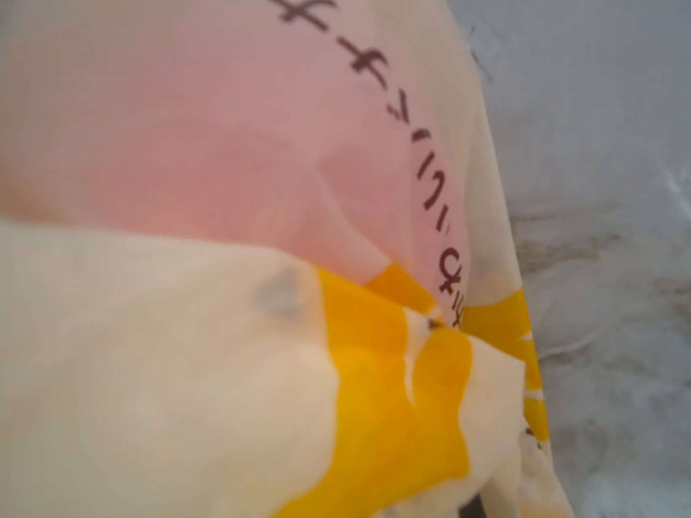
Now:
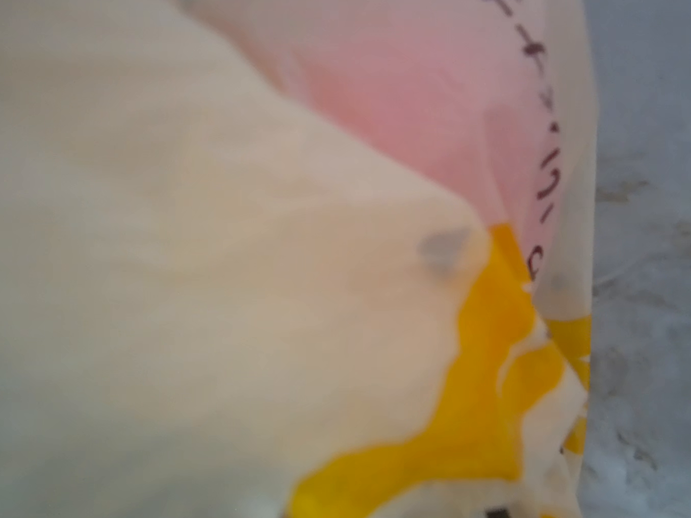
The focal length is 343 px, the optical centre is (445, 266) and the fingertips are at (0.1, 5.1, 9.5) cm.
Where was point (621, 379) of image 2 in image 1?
[602, 455]
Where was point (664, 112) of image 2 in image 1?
[634, 158]
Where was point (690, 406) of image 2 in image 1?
[679, 483]
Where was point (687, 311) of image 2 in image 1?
[671, 378]
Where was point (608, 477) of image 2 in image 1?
out of view
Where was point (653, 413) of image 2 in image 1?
[638, 491]
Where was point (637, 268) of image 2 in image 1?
[612, 332]
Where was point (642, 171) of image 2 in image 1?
[613, 224]
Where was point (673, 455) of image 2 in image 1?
out of view
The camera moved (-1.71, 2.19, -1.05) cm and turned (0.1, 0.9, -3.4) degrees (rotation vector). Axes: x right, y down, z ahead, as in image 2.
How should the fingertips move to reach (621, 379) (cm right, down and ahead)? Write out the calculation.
In image 1: (602, 455)
Lens distortion: small
Without the rotation = (602, 455) rotated by (-0.1, -0.9, 3.4) degrees = (584, 463)
Disparity in y = 463 - 379 = 84 px
Pixels from centre = 463 - 266 = 197 px
Depth = (focal length * move down - pixels from centre * move ahead) / disparity = (343 * 2.19 - 197 * (-1.05)) / 84 = (751.17 - (-206.85)) / 84 = 958.02 / 84 = 11.4 cm
Right of the camera ~ 5.9 cm
Down from the camera ~ 3.5 cm
From the fingertips = (right, down, depth) - fingertips = (5.9, 3.5, 11.4) - (0.1, 5.1, 9.5) = (5.8, -1.6, 1.9) cm
Between the fingers? no
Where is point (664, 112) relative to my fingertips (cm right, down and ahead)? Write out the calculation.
In image 1: (634, 158)
Lens distortion: small
Without the rotation = (634, 158) rotated by (-0.1, -0.9, 3.4) degrees = (633, 171)
Disparity in y = 171 - 112 = 59 px
Pixels from centre = 171 - 266 = -95 px
Depth = (focal length * move down - pixels from centre * move ahead) / disparity = (343 * 2.19 - (-95) * (-1.05)) / 59 = (751.17 - 99.75) / 59 = 651.42 / 59 = 11.0 cm
Right of the camera ~ 7.0 cm
Down from the camera ~ -4.6 cm
From the fingertips = (right, down, depth) - fingertips = (7.0, -4.6, 11.0) - (0.1, 5.1, 9.5) = (6.9, -9.7, 1.5) cm
Between the fingers? no
